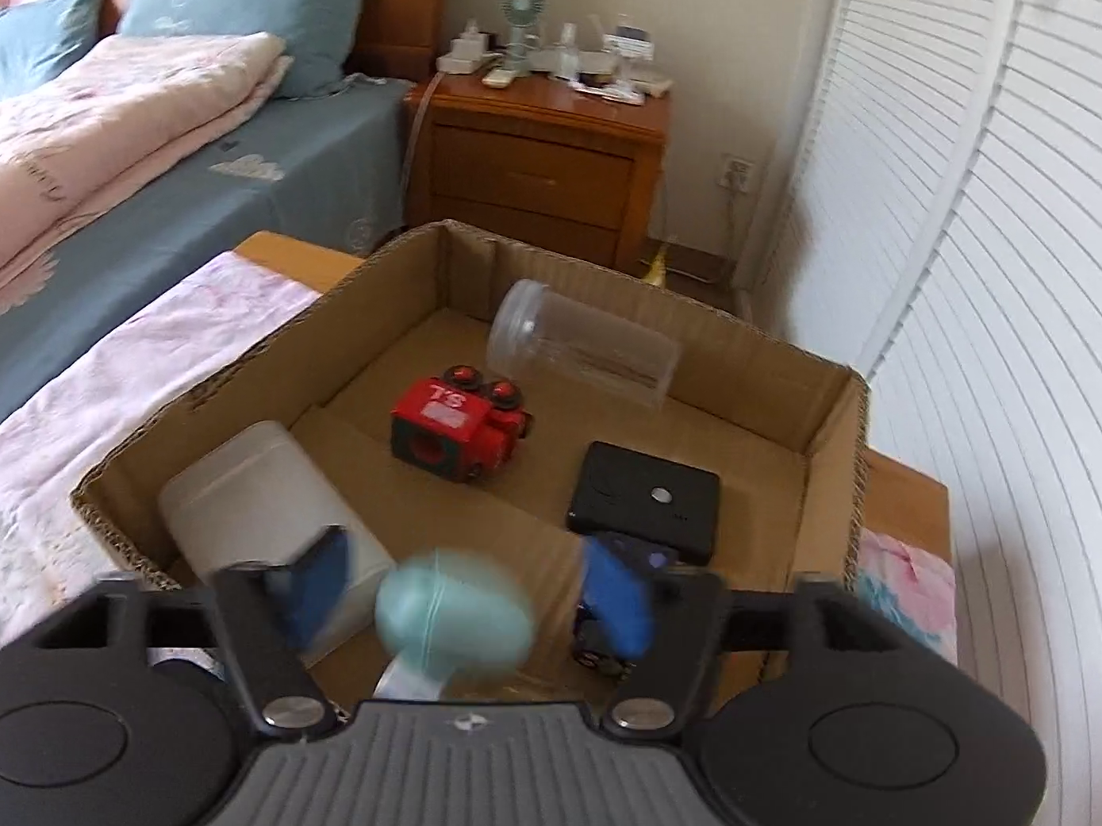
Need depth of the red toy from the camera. In camera coordinates, the red toy has a depth of 24.7 cm.
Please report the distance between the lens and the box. The box has a depth from the camera of 26.4 cm.
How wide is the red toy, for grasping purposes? The real-world width of the red toy is close to 5.8 cm.
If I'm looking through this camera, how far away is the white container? The white container lies at roughly 20.8 cm from the camera.
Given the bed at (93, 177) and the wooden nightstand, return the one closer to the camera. Weighing the bed against the wooden nightstand for camera distance, the nearer is the bed.
